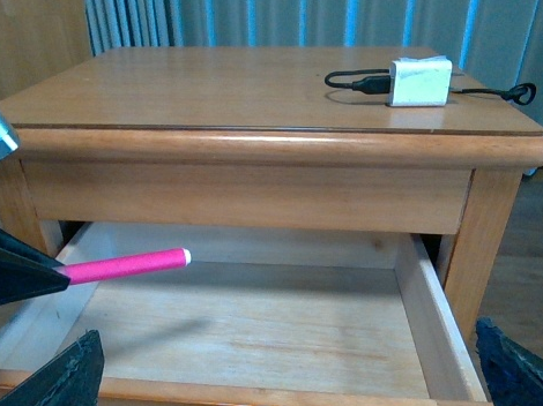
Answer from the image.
- range to the open drawer located at (259, 338) from gripper tips: 0.350 m
